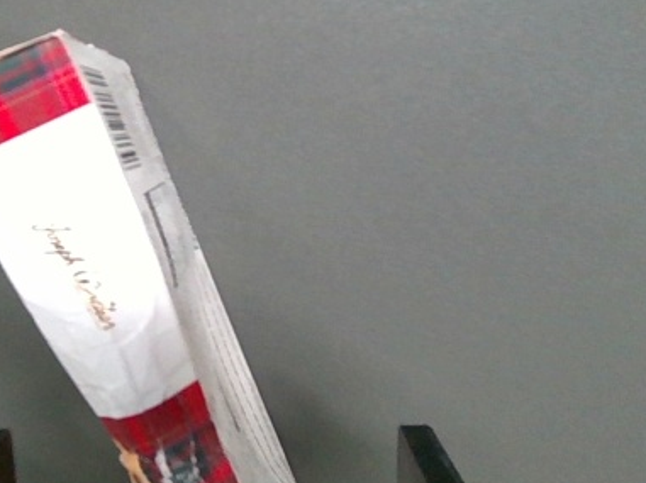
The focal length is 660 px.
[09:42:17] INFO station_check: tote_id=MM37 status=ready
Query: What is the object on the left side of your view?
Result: It is a long box with a white middle and red plaid ends.
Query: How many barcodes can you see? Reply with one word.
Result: One
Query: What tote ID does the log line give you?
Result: The tote ID is MM37.
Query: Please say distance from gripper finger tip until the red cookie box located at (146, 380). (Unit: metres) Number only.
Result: 0.02
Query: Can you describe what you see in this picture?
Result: A white box with red plaid ends lies at an angle on a plain grey surface, with dark gripper tips showing at the bottom edge.
